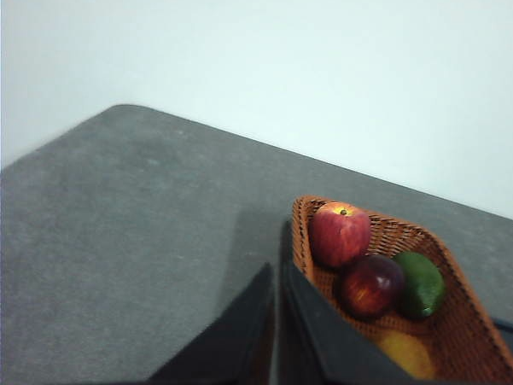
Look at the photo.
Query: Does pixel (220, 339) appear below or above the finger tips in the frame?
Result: Pixel (220, 339) appears below the finger tips in the frame.
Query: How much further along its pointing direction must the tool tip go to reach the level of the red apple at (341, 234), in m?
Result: Approximately 0.262 m.
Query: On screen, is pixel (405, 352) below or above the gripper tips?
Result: In the image, pixel (405, 352) is below the gripper tips.
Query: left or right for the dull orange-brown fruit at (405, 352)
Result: Right, I think.
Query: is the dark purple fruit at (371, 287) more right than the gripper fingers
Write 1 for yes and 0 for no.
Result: 1
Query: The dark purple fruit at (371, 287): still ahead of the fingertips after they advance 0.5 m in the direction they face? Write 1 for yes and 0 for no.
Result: 0
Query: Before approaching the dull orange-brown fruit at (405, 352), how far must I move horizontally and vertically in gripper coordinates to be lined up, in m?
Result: Move the gripper 0.098 m to the right and 0.164 m down.
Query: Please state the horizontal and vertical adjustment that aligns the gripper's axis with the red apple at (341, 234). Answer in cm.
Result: In the end effector's frame, pointing the fingers straight at the red apple at (341, 234) calls for a shift of 6.4 cm to the right and 12.7 cm down.
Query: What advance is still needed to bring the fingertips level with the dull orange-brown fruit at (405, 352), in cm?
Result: Close to 13.5 cm.
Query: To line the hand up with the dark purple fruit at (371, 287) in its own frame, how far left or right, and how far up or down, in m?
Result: Aligning the claw with the dark purple fruit at (371, 287) in the gripper's frame takes 0.086 m to the right and 0.152 m down.
